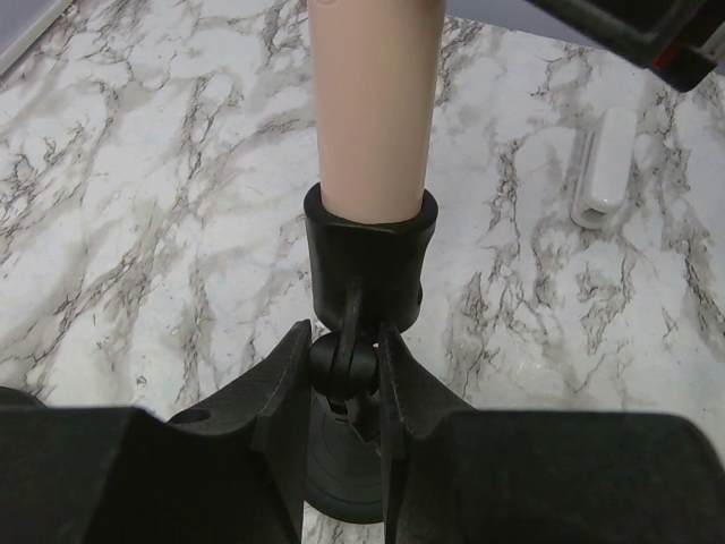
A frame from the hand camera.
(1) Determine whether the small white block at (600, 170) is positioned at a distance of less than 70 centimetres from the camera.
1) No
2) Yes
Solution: 2)
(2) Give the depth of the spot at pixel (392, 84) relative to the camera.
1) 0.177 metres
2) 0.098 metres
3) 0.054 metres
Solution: 2)
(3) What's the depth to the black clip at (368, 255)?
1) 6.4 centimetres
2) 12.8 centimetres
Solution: 2)
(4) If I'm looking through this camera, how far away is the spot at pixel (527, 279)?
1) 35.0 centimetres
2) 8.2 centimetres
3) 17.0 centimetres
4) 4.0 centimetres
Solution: 1)
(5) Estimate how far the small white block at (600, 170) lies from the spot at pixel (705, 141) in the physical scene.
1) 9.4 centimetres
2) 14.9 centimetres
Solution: 2)
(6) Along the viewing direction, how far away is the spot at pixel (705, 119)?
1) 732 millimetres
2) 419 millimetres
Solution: 2)
